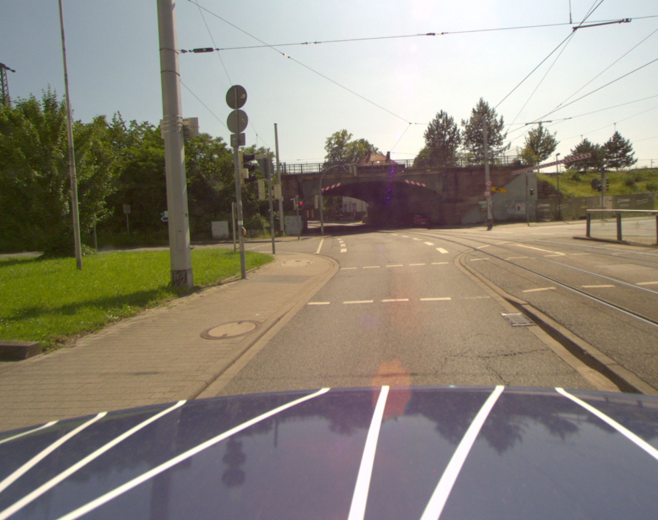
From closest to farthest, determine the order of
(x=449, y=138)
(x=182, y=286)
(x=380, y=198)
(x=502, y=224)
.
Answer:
(x=182, y=286)
(x=502, y=224)
(x=449, y=138)
(x=380, y=198)

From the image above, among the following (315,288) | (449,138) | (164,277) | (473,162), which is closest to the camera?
(315,288)

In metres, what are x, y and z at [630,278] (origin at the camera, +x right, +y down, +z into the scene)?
(6.22, 0.43, 6.13)

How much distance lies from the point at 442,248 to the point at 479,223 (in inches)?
814

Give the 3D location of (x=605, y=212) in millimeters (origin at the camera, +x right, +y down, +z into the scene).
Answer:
(24694, -4053, 26176)

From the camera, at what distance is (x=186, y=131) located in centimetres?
727

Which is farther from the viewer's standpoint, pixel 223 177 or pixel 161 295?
pixel 223 177

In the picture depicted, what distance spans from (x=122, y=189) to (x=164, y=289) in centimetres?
2140

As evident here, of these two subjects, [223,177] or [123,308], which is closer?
[123,308]

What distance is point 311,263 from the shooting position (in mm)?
12404

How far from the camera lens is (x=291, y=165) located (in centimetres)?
3322

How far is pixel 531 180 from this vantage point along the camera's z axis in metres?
30.6

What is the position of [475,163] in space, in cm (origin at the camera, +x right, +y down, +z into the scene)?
(1516, -986, 3190)

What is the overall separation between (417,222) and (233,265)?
23.0m

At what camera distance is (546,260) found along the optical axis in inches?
349

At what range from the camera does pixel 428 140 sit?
3931 cm

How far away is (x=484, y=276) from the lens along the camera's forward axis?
761 centimetres

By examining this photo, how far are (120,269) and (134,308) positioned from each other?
519cm

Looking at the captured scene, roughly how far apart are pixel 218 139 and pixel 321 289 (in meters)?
24.3

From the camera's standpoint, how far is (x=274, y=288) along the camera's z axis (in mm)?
8333

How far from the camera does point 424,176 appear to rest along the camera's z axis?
107ft

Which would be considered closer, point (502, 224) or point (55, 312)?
point (55, 312)

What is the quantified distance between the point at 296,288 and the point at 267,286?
0.76 metres
